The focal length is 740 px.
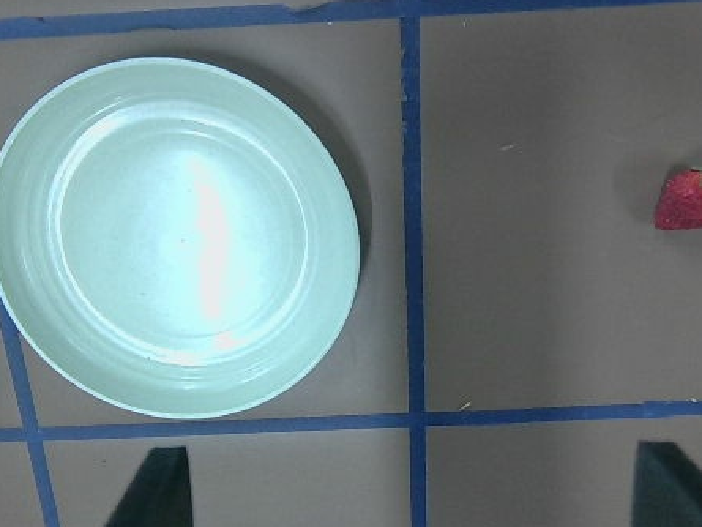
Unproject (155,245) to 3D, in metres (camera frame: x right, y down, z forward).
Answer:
(-0.109, -0.010, 0.412)

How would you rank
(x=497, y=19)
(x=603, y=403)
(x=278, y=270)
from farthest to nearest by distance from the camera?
(x=603, y=403) → (x=278, y=270) → (x=497, y=19)

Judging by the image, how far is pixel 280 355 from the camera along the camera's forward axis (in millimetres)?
421

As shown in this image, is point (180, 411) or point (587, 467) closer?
point (180, 411)

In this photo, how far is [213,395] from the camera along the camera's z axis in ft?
1.395

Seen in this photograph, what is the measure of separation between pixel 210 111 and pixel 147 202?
63 mm

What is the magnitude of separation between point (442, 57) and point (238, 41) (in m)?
0.105

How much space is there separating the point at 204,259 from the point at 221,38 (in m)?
0.119

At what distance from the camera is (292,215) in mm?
403

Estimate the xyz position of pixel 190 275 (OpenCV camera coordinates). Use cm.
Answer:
(-9.1, 0.7, 41.7)

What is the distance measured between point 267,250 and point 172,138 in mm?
78

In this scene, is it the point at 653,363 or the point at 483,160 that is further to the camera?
the point at 653,363

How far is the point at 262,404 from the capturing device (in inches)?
17.67

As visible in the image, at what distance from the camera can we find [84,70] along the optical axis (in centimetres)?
38.9

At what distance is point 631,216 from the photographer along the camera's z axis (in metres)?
0.408

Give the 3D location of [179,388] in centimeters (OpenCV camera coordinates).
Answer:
(-10.0, 7.3, 42.8)

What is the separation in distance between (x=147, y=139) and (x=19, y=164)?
0.219 feet

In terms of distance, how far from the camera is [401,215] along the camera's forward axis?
16.14 inches

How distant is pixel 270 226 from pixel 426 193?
88 mm

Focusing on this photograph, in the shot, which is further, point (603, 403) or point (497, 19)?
point (603, 403)

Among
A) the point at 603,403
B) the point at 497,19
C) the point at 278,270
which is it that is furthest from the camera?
the point at 603,403

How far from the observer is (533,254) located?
1.365ft

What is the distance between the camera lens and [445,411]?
1.470 feet
